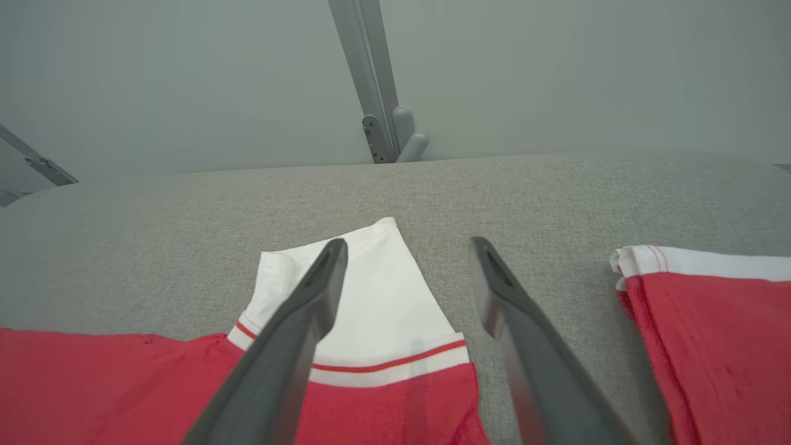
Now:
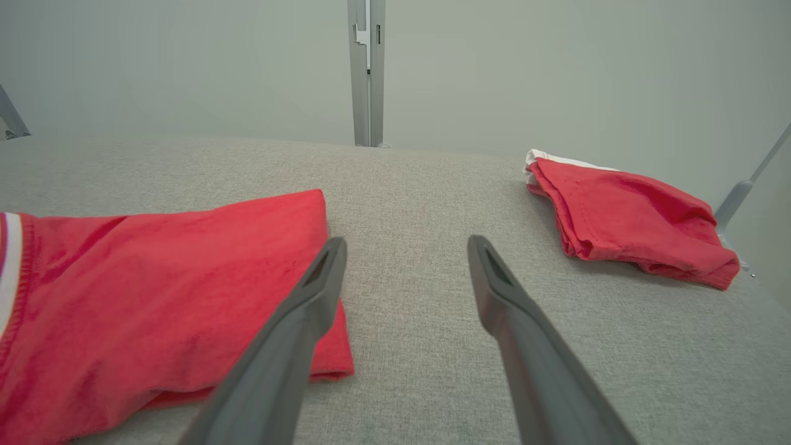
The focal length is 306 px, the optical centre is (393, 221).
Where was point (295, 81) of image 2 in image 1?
[268, 50]
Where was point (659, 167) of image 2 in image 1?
out of view
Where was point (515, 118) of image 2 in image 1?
[588, 50]
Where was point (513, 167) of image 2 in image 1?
[591, 215]
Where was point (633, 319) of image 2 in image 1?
out of view
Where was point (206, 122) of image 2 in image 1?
[188, 115]
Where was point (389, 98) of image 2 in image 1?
[396, 49]
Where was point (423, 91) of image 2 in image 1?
[444, 30]
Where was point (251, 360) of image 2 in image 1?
on the gripper
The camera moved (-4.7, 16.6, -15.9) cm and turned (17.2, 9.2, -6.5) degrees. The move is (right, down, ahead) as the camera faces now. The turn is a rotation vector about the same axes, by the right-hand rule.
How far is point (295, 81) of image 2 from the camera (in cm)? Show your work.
In image 1: (268, 50)
Lens distortion: small
With the camera's turn undone = (268, 50) rotated by (-17.2, -9.2, 6.5) degrees = (240, 134)
Parallax in x = 240 − 295 = -55 px
Pixels from centre = 240 − 393 = -153 px
Depth = (focal length × move right − pixels from centre × move ahead) ÷ parallax = (306 × (-4.7) − (-153) × (-15.9)) ÷ (-55) = (-1438.2 − 2432.7) ÷ (-55) = -3870.9 ÷ (-55) = 70.4 cm
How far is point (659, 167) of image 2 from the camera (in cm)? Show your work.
In image 1: out of view, so can't triangulate
Depth ≈ 75.7 cm
